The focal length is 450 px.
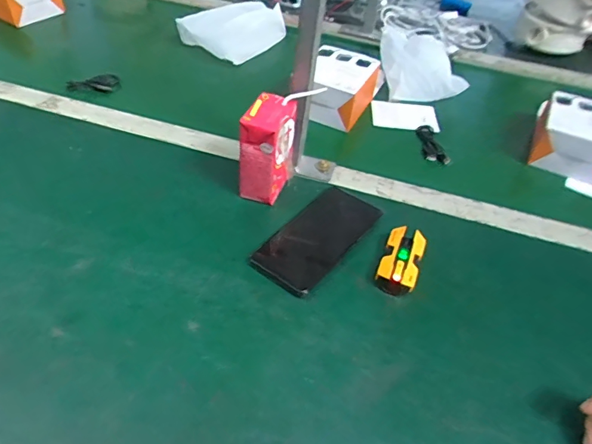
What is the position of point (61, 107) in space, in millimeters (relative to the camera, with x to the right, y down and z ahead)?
(-332, -161, 637)

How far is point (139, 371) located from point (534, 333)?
37.5cm

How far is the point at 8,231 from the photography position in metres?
0.486

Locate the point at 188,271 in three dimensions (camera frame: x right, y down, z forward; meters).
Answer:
(-0.112, 0.051, 0.468)

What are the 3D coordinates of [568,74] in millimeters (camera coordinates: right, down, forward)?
(515, -278, 853)

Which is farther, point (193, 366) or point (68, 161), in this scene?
point (68, 161)

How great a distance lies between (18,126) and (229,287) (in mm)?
389

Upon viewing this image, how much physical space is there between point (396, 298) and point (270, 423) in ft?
0.567

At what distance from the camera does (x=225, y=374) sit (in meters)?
0.387

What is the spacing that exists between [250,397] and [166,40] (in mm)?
948

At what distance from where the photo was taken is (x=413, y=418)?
1.216 feet

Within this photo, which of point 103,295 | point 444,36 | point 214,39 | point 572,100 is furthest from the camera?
point 444,36

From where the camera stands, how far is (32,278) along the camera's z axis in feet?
1.449

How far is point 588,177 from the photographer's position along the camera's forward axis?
653 millimetres

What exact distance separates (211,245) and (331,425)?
231mm

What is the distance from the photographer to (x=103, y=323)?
0.410 m

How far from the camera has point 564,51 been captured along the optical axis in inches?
37.37

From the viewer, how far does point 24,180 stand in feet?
1.776

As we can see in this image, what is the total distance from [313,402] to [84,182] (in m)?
0.375

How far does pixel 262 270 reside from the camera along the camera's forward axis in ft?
1.510

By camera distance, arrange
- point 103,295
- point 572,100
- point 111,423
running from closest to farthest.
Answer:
point 111,423
point 103,295
point 572,100

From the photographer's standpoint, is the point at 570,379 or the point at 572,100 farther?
the point at 572,100
